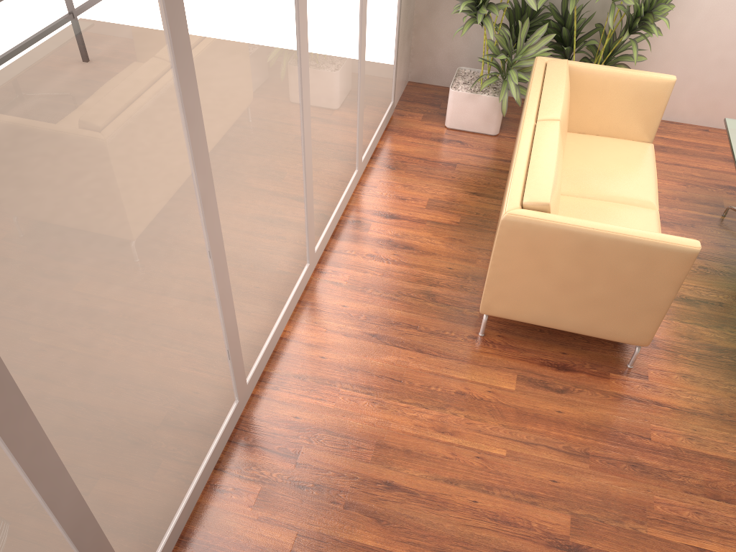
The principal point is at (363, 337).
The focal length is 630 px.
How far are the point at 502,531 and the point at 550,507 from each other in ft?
0.84

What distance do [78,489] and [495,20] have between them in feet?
14.2

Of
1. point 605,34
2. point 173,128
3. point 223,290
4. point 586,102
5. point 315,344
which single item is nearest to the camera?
point 173,128

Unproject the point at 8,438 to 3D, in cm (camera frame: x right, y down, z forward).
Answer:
(-81, 23, 145)

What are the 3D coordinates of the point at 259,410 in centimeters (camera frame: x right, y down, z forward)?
(-50, 35, 305)

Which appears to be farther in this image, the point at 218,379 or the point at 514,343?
the point at 514,343

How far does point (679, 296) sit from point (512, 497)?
1.78 m

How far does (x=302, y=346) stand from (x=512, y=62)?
8.79 ft

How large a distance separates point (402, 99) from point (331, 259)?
213 cm

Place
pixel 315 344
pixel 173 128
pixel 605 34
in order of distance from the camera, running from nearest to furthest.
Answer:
pixel 173 128 → pixel 315 344 → pixel 605 34

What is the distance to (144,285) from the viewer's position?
1.90 m

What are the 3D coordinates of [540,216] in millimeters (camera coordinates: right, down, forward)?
(794, -543, 2850)

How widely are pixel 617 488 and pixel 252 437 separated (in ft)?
5.46

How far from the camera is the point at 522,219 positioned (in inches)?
112

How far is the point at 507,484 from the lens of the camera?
111 inches

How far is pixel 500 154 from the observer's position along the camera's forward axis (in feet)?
15.5

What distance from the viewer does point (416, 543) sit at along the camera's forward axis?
2618mm

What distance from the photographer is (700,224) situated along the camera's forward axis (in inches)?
165

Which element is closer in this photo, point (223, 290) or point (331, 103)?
point (223, 290)

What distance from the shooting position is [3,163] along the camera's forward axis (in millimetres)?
1268

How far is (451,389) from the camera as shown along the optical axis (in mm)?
3176

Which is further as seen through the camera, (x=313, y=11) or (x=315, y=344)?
(x=315, y=344)

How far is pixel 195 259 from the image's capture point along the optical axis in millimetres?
2200
